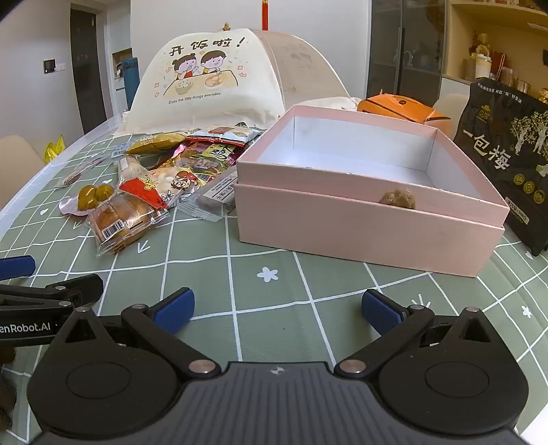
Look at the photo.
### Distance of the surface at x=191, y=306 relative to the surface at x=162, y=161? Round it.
10 inches

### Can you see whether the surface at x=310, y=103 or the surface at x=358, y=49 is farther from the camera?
The surface at x=358, y=49

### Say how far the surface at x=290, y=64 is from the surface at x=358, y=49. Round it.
51 inches

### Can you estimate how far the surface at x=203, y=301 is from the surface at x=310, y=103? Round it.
19 inches

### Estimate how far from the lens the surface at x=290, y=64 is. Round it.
24 inches

